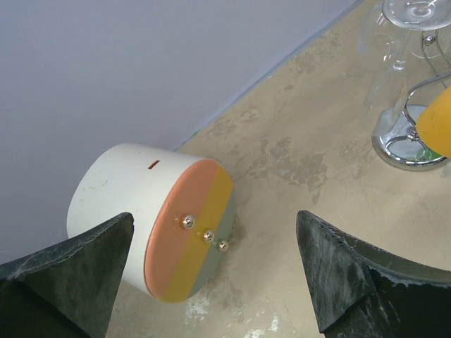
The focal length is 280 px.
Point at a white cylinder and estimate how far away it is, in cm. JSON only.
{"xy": [134, 191], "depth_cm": 37.9}
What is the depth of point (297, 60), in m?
0.733
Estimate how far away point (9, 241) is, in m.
0.612
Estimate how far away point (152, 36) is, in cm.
51.9
